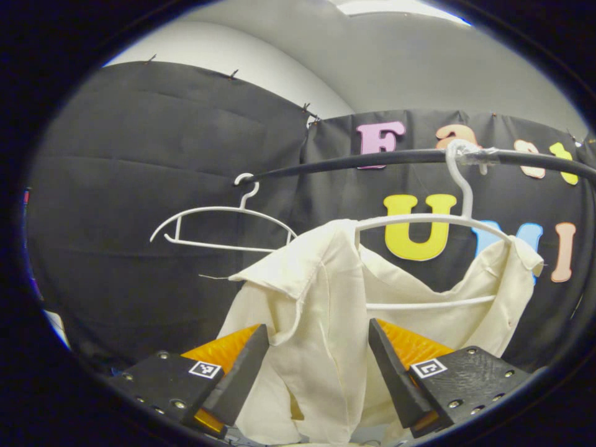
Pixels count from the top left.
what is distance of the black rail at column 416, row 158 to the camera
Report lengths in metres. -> It's 0.19 metres away.
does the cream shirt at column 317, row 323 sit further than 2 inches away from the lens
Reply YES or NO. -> YES.
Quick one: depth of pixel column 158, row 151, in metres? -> It's roughly 0.63 metres from the lens.
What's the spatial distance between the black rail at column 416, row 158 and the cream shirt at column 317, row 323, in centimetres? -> The distance is about 22 centimetres.
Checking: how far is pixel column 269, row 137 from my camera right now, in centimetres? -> Close to 103 centimetres.
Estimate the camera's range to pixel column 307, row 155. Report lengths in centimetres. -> Its depth is about 118 centimetres.
